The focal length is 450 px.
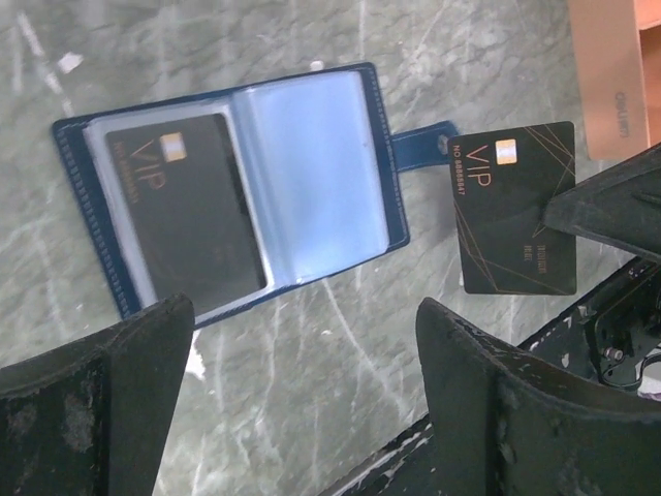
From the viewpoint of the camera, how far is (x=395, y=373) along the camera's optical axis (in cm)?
27.6

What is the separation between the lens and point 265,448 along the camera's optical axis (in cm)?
24.1

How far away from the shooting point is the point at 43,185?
0.18 metres

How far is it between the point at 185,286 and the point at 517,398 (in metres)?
0.16

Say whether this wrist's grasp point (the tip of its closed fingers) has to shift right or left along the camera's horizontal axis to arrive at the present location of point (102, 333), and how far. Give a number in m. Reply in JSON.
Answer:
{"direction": "left", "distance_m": 0.045}

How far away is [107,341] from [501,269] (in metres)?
0.18

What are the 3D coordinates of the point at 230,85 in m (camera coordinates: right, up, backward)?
(-0.047, 0.077, -0.210)

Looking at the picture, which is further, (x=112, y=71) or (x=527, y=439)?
(x=112, y=71)

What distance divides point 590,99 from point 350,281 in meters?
0.23

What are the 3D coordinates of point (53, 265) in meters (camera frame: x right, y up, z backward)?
(-0.117, -0.007, -0.184)

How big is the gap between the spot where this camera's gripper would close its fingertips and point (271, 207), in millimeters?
78

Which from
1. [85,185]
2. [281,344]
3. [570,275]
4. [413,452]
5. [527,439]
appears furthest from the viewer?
[413,452]

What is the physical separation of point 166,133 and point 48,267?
7.5 centimetres

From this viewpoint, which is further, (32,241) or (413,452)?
(413,452)

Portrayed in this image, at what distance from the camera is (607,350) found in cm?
36.3

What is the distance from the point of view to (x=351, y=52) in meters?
0.24

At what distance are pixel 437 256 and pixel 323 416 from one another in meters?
0.12

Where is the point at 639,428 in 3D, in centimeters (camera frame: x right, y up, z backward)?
(3.1, -1.8, -4.5)

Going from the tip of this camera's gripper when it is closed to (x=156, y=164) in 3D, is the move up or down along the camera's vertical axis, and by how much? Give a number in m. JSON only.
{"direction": "up", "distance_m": 0.053}

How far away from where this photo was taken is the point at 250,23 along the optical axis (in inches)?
8.29

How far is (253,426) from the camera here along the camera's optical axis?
23.6cm

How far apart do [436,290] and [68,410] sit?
0.777 ft

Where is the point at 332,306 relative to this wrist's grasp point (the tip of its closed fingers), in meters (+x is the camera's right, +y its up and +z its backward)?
(0.010, -0.014, -0.100)

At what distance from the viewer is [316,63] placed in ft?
0.75

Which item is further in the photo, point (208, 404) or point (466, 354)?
point (208, 404)

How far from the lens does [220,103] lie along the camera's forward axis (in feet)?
0.66

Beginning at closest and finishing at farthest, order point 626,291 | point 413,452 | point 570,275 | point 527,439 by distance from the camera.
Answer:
point 527,439 → point 570,275 → point 413,452 → point 626,291
